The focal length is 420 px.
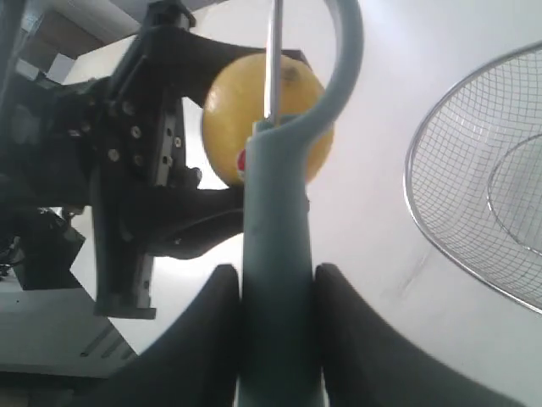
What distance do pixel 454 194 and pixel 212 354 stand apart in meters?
0.352

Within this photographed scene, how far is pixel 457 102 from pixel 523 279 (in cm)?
15.8

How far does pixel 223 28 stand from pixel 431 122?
0.768 m

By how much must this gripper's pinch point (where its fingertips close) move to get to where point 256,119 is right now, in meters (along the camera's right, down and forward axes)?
(-0.007, -0.059, 0.038)

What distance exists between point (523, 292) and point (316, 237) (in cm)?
23.8

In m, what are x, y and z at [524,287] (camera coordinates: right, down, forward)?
(0.181, 0.072, 0.300)

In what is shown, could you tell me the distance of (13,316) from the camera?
1.362m

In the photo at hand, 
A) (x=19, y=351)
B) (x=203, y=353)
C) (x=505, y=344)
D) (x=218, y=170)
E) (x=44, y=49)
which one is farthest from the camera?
(x=44, y=49)

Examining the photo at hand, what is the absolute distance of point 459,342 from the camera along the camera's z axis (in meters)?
0.339

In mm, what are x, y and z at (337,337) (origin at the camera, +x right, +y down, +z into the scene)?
(13, 30, 84)

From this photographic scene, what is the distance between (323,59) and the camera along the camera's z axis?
66.1cm

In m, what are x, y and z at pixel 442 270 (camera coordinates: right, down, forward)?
(0.154, 0.075, 0.375)

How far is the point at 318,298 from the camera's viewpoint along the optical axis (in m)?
0.102

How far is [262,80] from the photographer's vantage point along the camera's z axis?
159mm

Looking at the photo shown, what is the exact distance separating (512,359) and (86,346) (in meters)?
1.500

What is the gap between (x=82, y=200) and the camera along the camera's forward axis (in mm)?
204

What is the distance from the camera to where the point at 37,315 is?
1.405 meters

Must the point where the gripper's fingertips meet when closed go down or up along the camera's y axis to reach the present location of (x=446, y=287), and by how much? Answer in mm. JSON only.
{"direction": "down", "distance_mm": 54}

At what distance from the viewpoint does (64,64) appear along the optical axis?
242.2cm

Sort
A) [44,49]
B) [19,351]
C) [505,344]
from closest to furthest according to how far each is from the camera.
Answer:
1. [505,344]
2. [19,351]
3. [44,49]

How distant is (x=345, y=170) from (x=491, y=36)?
214 millimetres

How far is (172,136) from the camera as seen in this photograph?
0.726 feet

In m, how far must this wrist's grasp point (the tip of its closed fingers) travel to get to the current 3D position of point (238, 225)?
0.082

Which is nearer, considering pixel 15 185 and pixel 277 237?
pixel 277 237

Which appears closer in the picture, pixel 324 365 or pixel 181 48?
pixel 324 365

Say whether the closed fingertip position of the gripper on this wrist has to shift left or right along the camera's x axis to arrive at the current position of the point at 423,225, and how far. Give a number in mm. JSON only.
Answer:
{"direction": "right", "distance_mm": 122}

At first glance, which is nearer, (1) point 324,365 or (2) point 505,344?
(1) point 324,365
